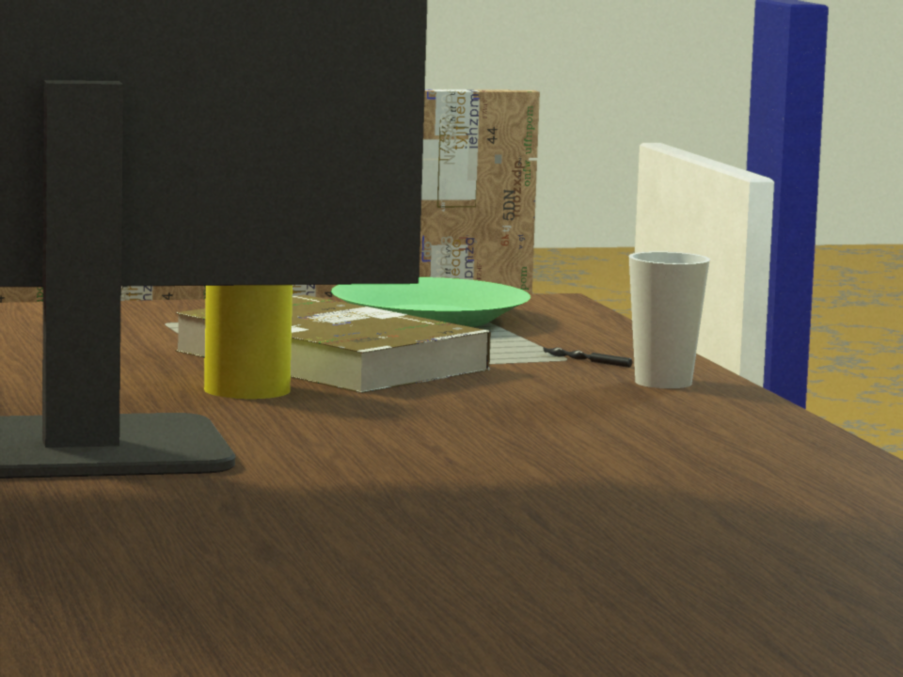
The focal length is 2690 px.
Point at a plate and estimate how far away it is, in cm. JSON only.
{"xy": [438, 299], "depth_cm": 270.5}
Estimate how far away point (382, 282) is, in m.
2.060
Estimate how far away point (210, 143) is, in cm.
200.8
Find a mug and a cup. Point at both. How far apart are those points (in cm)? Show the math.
Mug: pixel (248, 340), depth ~ 222.9 cm
Cup: pixel (666, 315), depth ~ 232.1 cm
Gap in the image plane ~ 35.4 cm
Depth gap = 232.1 - 222.9 = 9.2 cm
Straight-line distance = sqrt(gap in the image plane**2 + depth gap**2) = sqrt(35.4**2 + 9.2**2) = 36.6 cm
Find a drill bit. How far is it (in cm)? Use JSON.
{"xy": [591, 356], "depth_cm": 244.2}
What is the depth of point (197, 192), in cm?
201.3
